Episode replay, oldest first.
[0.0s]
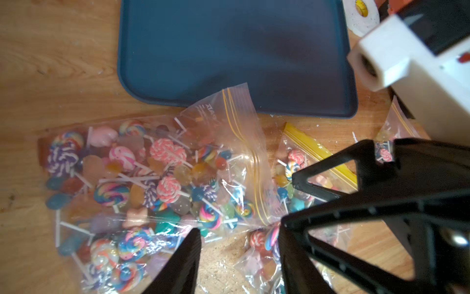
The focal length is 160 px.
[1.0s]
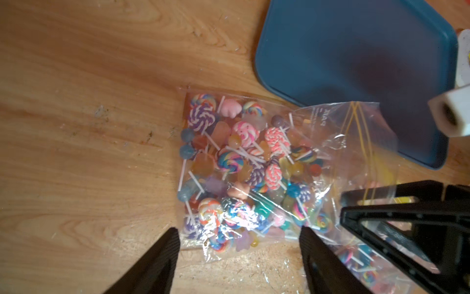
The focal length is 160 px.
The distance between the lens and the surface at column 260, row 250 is 20 centimetres.
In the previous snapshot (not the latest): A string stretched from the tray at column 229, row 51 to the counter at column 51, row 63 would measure 20 centimetres.
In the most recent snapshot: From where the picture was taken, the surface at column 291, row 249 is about 21 centimetres away.
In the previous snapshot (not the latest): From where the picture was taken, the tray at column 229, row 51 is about 24 centimetres away.
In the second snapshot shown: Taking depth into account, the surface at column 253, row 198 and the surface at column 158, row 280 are 11 centimetres apart.
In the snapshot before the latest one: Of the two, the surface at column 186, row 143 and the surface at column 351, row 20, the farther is the surface at column 351, row 20.
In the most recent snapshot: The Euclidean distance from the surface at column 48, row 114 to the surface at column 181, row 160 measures 12 centimetres.
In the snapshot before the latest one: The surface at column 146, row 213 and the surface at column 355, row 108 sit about 37 centimetres from each other.
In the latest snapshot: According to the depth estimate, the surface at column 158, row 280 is 8 centimetres from the camera.
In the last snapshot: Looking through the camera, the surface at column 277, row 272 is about 20 centimetres away.
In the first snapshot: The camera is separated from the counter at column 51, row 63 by 17 centimetres.
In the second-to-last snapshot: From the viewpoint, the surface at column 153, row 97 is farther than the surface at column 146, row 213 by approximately 3 centimetres.
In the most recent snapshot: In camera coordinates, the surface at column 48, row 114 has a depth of 15 centimetres.
